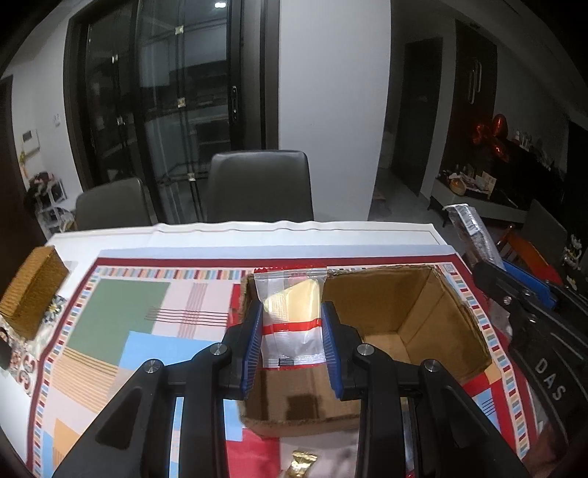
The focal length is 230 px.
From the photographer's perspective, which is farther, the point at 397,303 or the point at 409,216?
the point at 409,216

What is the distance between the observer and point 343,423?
0.137 m

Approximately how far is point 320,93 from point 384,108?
0.372 metres

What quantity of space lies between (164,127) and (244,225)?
113.6 cm

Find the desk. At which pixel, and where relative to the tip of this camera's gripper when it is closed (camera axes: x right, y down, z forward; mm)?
(294,229), offset (7, -86, 435)

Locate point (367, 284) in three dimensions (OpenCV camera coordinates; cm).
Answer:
(8.7, 3.9, 24.7)

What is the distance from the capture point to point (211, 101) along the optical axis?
105.3 cm

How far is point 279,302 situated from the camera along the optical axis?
122mm

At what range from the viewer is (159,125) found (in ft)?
3.635

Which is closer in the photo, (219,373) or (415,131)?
(219,373)

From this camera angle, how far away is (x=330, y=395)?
25.3 centimetres

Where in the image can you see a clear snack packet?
(290, 309)

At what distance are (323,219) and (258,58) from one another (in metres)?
1.098

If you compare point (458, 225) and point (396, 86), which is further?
point (396, 86)

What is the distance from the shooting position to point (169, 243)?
516 mm

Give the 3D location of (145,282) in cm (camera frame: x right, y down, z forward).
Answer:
(-31.4, 7.0, 41.1)

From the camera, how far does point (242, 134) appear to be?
1.185 metres

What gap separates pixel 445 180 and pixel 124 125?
2858 millimetres

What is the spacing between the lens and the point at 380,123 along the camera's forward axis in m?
1.070

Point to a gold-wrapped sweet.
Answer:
(303, 465)

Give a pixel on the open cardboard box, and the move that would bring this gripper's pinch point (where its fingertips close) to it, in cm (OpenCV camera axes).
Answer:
(404, 324), offset (17.6, 8.1, 17.8)
